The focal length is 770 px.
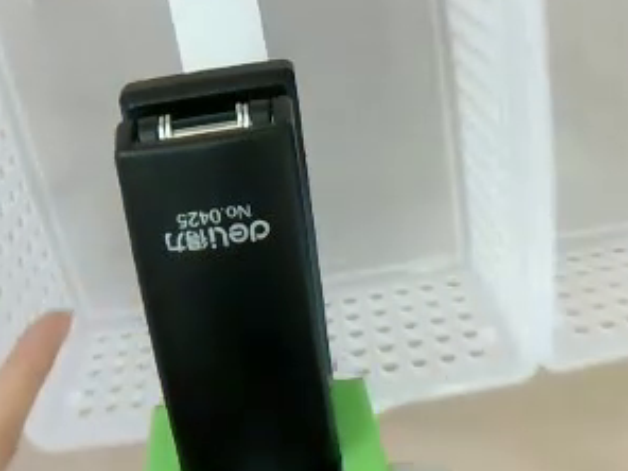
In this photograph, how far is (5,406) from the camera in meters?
0.22

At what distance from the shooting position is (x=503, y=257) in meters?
0.31

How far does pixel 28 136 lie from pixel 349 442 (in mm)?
242

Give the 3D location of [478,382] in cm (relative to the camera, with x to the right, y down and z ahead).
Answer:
(6.6, 5.9, 30.0)

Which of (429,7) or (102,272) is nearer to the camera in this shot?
(429,7)

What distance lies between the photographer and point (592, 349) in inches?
11.76

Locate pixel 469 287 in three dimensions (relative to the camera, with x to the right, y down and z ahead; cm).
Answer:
(7.0, 2.3, 34.2)

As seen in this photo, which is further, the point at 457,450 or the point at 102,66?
the point at 457,450

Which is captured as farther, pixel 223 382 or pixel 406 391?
pixel 406 391

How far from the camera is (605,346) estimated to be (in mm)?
298

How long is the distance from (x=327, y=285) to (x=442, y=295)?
0.05m

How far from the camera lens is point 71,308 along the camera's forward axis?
1.150 feet

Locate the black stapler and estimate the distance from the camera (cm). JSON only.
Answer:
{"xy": [228, 338], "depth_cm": 11.5}

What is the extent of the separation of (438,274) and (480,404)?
0.10 m

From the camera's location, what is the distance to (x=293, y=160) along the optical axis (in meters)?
0.11

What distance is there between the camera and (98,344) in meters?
0.35

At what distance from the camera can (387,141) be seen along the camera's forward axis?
0.33 metres

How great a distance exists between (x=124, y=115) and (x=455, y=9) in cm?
20.5
